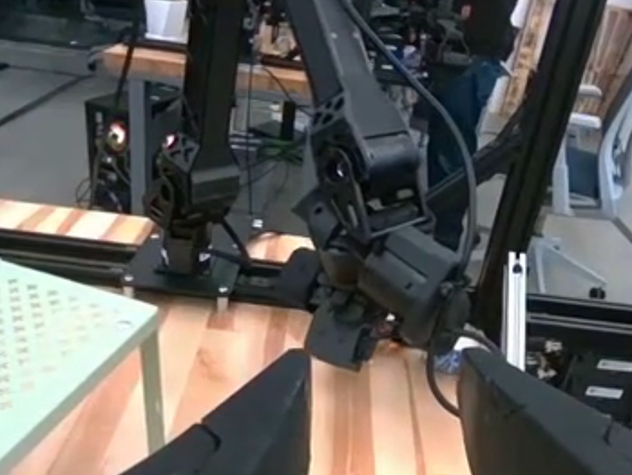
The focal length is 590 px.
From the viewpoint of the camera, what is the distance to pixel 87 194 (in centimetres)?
289.8

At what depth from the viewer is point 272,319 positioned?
2.460 feet

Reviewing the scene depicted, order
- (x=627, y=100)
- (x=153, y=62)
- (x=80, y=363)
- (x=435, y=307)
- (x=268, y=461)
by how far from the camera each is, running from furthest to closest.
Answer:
(x=627, y=100) → (x=153, y=62) → (x=435, y=307) → (x=80, y=363) → (x=268, y=461)

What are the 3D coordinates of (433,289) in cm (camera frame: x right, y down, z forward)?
(9.2, 4.1, 45.5)

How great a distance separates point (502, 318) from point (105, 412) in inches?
18.33

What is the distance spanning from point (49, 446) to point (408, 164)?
40.1 centimetres

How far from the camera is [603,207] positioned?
278.5 cm

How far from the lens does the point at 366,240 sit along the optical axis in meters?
0.464

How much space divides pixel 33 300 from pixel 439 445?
0.398 m

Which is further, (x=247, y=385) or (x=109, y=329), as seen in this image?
(x=109, y=329)

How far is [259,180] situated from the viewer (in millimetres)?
3270

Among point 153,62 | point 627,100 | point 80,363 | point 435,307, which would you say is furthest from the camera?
point 627,100

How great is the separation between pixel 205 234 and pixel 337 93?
11.20 inches

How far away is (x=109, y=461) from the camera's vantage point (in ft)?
1.678

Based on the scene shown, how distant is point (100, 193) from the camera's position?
275.9cm

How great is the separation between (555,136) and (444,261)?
0.243 m

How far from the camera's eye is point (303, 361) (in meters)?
0.100

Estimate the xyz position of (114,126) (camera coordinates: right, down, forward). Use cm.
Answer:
(-85.2, -46.9, 255.8)

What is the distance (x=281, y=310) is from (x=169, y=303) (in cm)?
14.4

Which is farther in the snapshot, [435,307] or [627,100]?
[627,100]

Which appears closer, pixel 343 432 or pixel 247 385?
pixel 247 385

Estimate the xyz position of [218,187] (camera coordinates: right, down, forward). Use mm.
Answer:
(-105, -53, 646)

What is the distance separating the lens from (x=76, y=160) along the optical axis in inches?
130.61
